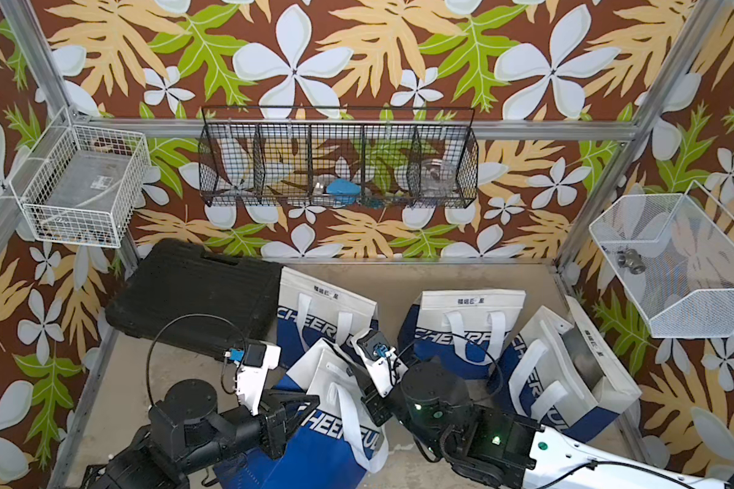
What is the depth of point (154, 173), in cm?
106.0
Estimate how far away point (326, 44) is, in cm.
83.6
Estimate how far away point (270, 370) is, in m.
0.579
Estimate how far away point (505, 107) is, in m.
0.932
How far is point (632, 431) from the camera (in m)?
0.975
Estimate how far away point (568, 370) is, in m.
0.724
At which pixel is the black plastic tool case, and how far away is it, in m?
(182, 297), 1.052 m
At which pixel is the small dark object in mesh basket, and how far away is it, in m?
(631, 259), 0.865 m
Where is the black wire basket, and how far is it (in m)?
(313, 156), 0.992 m
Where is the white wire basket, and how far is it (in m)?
(77, 182), 0.871 m
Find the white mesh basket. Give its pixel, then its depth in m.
(687, 271), 0.835 m
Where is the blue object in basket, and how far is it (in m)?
(343, 190), 0.964 m
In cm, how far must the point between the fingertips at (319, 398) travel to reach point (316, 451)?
8.4
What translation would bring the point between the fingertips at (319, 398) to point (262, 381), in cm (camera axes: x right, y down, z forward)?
-7.1, -3.5, -6.7
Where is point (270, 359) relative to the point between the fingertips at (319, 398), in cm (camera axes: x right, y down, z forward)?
-6.1, -6.3, -6.3
